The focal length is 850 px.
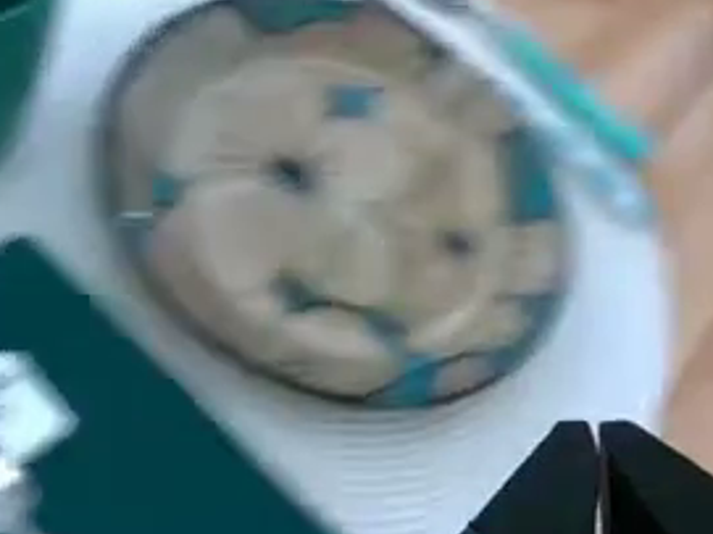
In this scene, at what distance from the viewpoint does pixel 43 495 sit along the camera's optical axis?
1.005 ft

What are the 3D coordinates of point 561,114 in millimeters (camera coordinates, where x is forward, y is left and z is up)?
(492, -121, 90)

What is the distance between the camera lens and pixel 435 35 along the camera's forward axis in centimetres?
45.1

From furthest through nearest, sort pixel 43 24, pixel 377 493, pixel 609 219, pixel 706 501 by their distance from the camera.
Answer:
pixel 609 219
pixel 377 493
pixel 43 24
pixel 706 501

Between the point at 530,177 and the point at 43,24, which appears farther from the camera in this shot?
the point at 530,177

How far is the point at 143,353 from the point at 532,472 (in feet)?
0.892

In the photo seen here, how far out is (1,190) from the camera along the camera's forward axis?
361 mm

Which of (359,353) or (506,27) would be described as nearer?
(359,353)

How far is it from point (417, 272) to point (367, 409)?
71 mm

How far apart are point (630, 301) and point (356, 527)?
7.83 inches

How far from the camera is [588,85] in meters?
0.522

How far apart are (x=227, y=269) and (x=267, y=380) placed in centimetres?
4.9

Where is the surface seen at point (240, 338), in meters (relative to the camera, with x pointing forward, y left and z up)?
(0.341, 0.043, -0.028)

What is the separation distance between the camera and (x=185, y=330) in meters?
0.355

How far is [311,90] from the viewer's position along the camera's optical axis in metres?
0.424

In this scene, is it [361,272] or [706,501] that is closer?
[706,501]

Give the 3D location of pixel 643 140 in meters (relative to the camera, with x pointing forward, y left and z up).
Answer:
(0.498, -0.173, 0.077)

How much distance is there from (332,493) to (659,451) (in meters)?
0.264

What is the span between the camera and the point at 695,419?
1.386 feet

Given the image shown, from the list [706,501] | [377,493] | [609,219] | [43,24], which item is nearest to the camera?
[706,501]

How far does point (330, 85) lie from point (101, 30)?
0.103m

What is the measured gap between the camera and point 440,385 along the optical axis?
1.168 ft

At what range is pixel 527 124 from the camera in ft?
1.457
